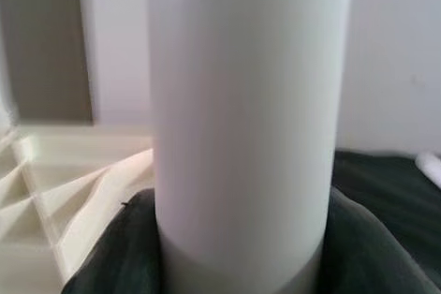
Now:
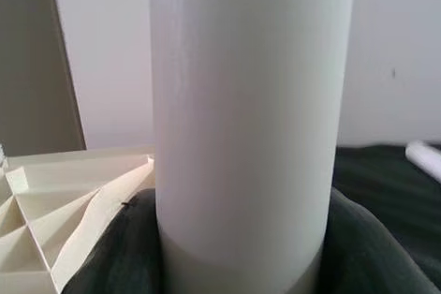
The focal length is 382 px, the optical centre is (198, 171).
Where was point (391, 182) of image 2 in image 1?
[400, 191]
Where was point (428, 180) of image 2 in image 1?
[437, 193]
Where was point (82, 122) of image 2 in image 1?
[93, 97]
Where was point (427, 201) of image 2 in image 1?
[435, 215]
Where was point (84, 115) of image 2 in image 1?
[96, 90]
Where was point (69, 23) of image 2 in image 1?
out of view
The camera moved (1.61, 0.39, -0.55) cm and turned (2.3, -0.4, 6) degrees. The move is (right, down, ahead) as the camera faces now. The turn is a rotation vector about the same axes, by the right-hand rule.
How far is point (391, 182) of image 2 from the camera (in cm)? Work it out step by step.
Match in image 1: (400, 191)
Lens distortion: small
With the camera's turn undone = (400, 191) rotated by (-2.3, 0.4, -6) degrees = (406, 185)
Shift in x = 406 - 391 = 15 px
Pixels from centre = 406 - 198 = 208 px
Depth = (focal length · move right - pixels from centre · move ahead) / shift = (382 · 1.61 - 208 · (-0.55)) / 15 = (615.02 - (-114.4)) / 15 = 729.42 / 15 = 48.6 cm
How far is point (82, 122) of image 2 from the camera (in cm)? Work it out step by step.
Match in image 1: (93, 97)
Lens distortion: small
With the camera's turn undone = (93, 97) rotated by (-2.3, 0.4, -6) degrees = (90, 124)
Shift in x = 90 - 82 = 8 px, too small to triangulate
Depth by eye ≈ 69.6 cm
